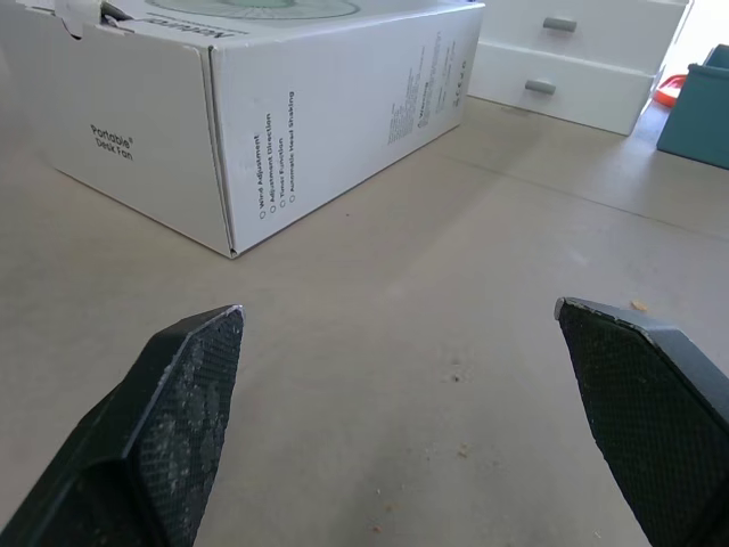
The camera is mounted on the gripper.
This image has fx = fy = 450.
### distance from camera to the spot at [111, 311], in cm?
16.5 centimetres.

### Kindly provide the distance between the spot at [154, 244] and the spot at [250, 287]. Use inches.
2.2 inches.

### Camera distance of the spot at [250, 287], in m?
0.181 metres.

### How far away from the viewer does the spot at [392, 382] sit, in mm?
148 millimetres.

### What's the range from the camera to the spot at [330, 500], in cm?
11.7 centimetres.

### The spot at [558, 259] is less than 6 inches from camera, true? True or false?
False.

